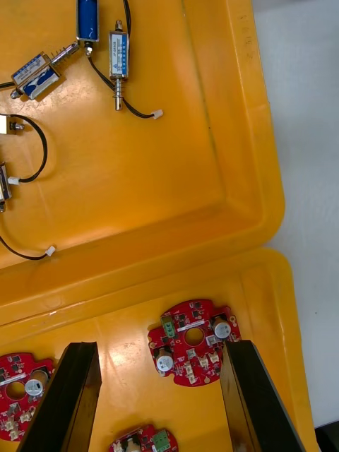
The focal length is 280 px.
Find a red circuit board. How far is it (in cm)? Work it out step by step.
Location: (203, 363)
Endpoints: (173, 374), (212, 303)
Span in pixels = √((212 − 173)² + (374 − 303)²) = 81 px
Actual span ≈ 8.3 cm
Depth = focal length × actual span ÷ span in pixels = 280 × 8.3 ÷ 81 = 28.7 cm
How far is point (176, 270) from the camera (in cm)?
19.4
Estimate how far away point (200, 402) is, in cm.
30.8
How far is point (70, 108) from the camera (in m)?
0.219
